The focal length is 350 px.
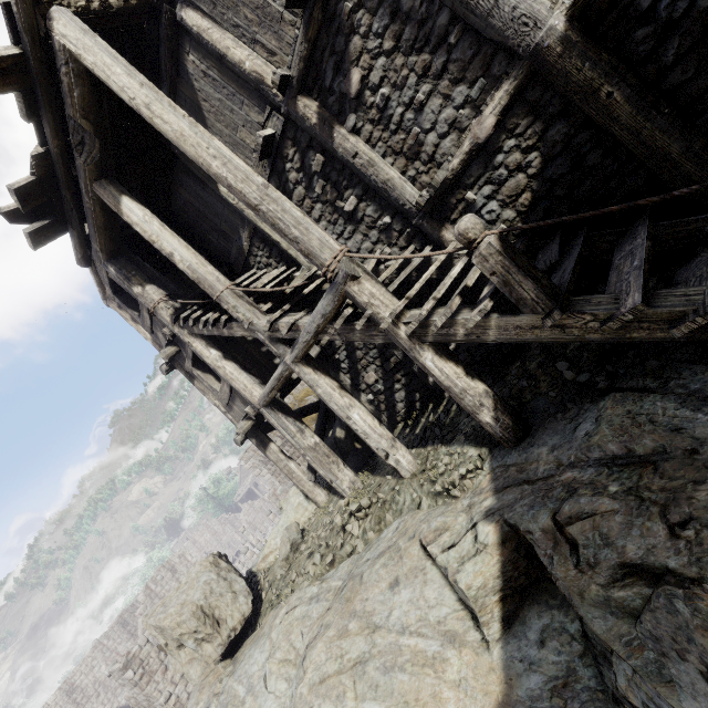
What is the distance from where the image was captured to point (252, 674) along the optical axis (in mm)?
6461

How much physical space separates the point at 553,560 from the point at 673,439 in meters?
1.42

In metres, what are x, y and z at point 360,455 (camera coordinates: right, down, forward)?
(0.17, 2.79, 9.76)

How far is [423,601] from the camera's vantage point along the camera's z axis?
4328 mm

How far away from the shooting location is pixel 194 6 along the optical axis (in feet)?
19.0

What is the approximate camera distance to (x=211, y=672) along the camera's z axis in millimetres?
8031

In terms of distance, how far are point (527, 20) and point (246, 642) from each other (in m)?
11.5

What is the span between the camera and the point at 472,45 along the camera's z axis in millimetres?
4238

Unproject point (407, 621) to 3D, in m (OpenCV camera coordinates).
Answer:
(0.65, 3.25, 4.31)

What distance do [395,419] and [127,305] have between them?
7.72m

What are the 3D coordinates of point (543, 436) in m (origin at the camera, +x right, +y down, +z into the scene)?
(2.25, 0.98, 4.21)

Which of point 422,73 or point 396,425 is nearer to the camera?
point 422,73

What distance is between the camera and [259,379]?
325 inches

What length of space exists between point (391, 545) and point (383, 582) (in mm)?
595

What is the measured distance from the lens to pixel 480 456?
5023 millimetres

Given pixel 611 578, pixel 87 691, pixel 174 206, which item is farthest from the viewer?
pixel 87 691

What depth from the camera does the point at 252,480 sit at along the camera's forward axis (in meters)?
58.4

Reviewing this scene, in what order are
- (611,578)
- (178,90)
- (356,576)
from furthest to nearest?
(178,90) → (356,576) → (611,578)

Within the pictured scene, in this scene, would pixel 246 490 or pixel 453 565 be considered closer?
pixel 453 565

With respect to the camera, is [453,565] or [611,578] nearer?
[611,578]

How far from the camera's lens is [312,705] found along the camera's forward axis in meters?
4.62

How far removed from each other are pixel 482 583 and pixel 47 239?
963cm

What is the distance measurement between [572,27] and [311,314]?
436 cm
